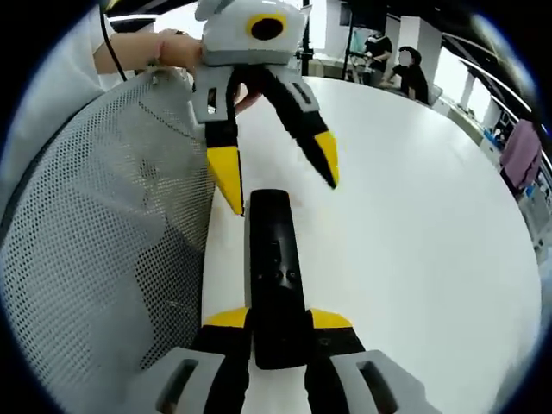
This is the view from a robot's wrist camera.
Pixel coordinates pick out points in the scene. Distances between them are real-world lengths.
The Euclidean distance from point <357, 231> to point <373, 337> measures 3.9 inches.
Looking through the camera, point <373, 337> is about 4.2 inches away.
From the viewpoint of this photo, point <323, 204> is 7.1 inches away.
In camera coordinates, point <362, 232> has a depth of 6.4 inches.
Between point <307, 241> and point <417, 179>, the one that lies farther from the camera is point <417, 179>.
The z-distance from the camera to point <272, 72> is 4.7 inches.
Looking through the camera, point <357, 231> is about 6.4 inches away.
